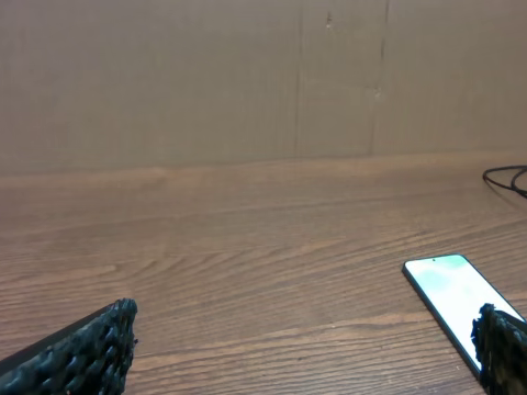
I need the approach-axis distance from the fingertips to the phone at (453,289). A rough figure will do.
~8 inches
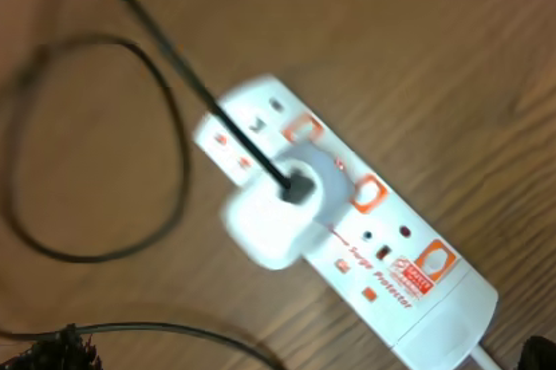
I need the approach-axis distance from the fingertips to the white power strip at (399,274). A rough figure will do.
~5 inches
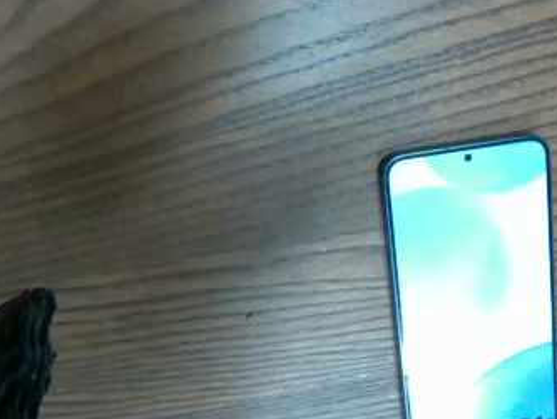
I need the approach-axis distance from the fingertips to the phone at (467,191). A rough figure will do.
~5 inches
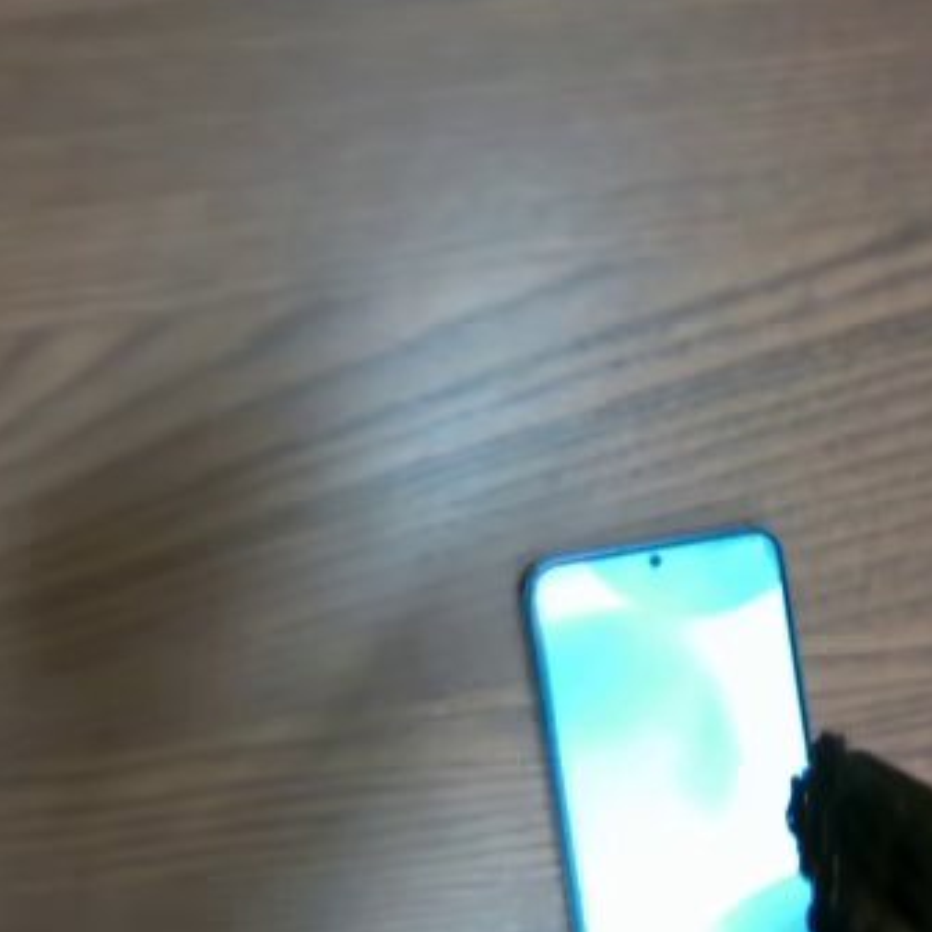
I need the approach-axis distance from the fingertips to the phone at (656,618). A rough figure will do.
~6 inches
